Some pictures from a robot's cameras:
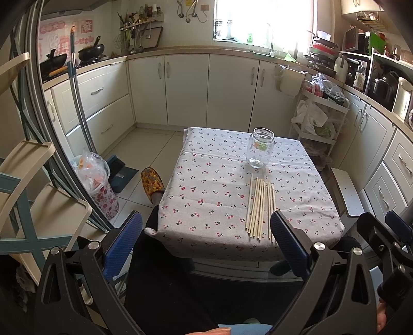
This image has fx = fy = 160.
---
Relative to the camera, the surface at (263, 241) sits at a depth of 32 cm.
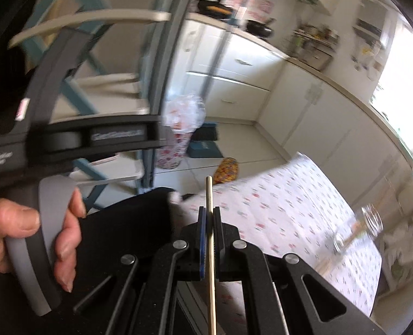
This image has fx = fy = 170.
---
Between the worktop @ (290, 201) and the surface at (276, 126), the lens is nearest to the worktop @ (290, 201).
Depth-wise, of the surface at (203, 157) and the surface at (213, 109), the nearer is the surface at (203, 157).
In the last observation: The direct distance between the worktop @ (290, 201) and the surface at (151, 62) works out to 49 cm.
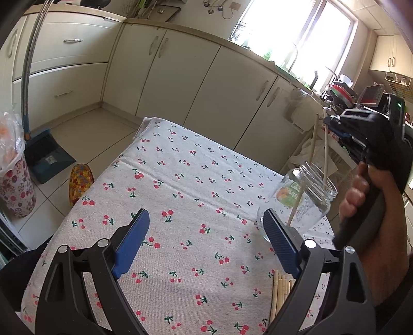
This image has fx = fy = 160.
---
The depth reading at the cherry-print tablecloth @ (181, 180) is 23 cm.
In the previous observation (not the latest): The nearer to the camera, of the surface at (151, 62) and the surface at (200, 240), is the surface at (200, 240).
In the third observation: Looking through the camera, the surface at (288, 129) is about 88 cm away.
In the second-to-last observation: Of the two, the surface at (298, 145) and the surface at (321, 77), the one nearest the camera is the surface at (321, 77).
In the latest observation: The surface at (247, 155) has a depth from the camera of 105 cm.
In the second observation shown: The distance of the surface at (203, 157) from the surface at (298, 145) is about 76 cm.
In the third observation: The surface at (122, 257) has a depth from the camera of 6 cm.
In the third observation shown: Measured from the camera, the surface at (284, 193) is 18 cm away.
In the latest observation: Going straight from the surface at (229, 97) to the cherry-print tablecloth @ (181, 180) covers 81 cm.
